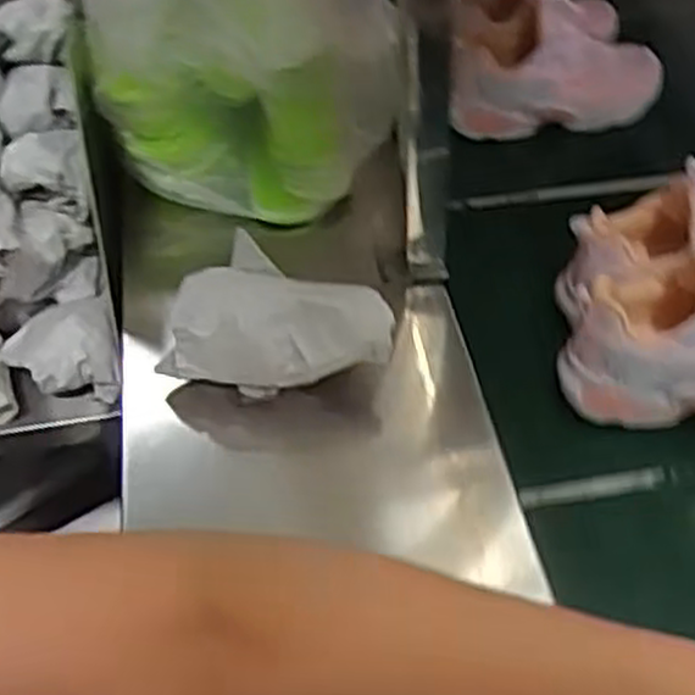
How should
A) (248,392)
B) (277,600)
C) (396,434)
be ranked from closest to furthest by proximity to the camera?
(277,600) < (248,392) < (396,434)

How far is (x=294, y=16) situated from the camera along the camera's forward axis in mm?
763

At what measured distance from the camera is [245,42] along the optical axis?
2.371ft

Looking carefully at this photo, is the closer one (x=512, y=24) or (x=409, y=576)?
(x=409, y=576)

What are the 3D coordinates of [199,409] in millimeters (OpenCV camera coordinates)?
(-100, 42, 653)

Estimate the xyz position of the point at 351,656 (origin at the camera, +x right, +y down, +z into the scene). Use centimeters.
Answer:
(0.2, 12.1, 37.5)

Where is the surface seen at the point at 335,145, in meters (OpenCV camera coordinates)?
(-0.009, -0.157, 0.749)

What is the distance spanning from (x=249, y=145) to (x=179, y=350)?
0.235m

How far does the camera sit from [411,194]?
2.683 ft

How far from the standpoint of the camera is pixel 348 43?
76.6cm

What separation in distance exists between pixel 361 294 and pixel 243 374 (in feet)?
0.304

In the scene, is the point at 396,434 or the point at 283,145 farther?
the point at 396,434

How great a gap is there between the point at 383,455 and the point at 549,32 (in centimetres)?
43.4

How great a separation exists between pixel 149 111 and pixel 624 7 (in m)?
0.709

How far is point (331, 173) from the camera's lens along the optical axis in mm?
770

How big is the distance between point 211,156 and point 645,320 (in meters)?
0.374

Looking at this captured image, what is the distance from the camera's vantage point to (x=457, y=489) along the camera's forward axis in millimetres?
934

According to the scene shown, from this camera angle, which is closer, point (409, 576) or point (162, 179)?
point (409, 576)

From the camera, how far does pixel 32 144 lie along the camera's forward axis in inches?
28.10

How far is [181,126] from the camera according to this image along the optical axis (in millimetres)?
770

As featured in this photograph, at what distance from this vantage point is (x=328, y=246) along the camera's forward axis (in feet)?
2.796

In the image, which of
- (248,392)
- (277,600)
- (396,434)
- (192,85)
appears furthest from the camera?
(396,434)

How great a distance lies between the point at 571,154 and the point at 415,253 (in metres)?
0.284
